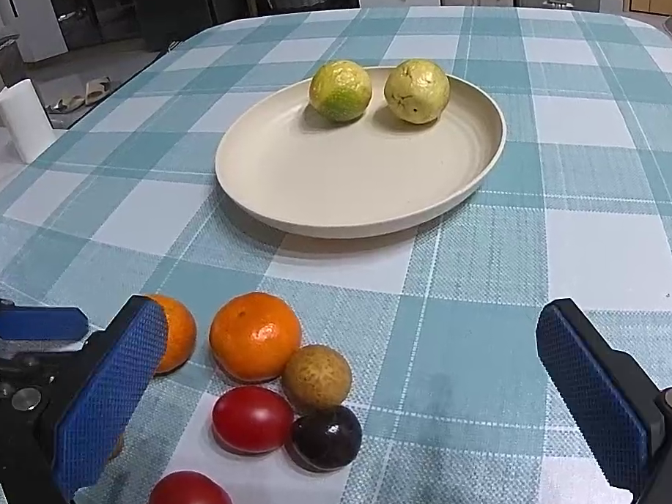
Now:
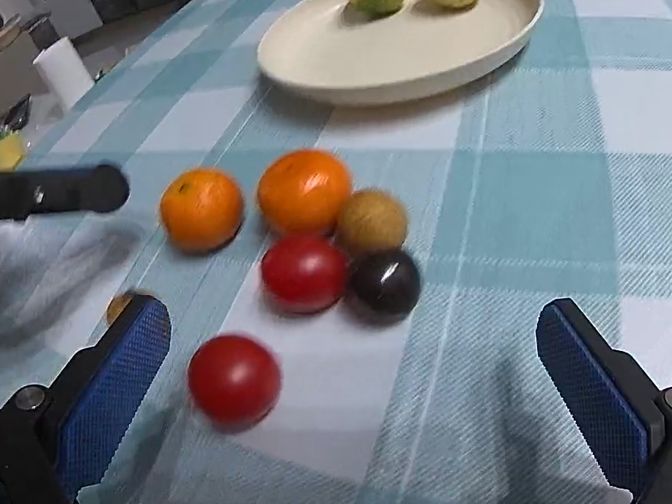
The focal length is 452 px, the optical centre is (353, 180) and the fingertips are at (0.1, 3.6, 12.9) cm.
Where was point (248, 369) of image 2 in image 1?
out of view
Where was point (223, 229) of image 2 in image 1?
[176, 358]
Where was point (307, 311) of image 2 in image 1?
[255, 453]
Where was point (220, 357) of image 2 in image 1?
[178, 493]
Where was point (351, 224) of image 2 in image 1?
[299, 380]
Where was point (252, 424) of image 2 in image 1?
out of view
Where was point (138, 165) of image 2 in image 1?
[92, 257]
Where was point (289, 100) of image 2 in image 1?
[244, 217]
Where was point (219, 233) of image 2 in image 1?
[172, 361]
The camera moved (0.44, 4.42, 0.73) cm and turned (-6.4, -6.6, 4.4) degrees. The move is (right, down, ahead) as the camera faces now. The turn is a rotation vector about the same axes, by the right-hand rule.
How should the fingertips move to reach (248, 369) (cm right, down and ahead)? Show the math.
In image 1: out of view, so can't triangulate
Depth by eye ≈ 12.9 cm
Right of the camera ≈ -3.3 cm
Down from the camera ≈ 5.9 cm
Offset = (right, down, depth) − fingertips = (-3.3, 5.9, 12.9) − (0.1, 3.6, 12.9) = (-3.4, 2.3, 0.0) cm
Is that point where the fingertips would close? no
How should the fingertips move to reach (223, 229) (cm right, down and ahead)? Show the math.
In image 1: (176, 358)
Lens distortion: too large to triangulate
Depth by eye ≈ 19.5 cm
Right of the camera ≈ -5.8 cm
Down from the camera ≈ 2.2 cm
Offset = (right, down, depth) − fingertips = (-5.8, 2.2, 19.5) − (0.1, 3.6, 12.9) = (-5.9, -1.4, 6.6) cm
Is that point where the fingertips would close? no
